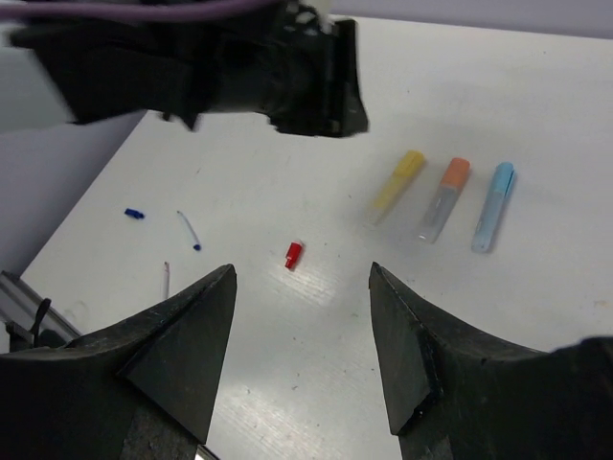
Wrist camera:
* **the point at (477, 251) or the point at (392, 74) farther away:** the point at (392, 74)
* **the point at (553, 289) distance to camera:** 392 mm
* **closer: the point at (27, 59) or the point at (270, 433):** the point at (27, 59)
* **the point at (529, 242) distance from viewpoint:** 421 mm
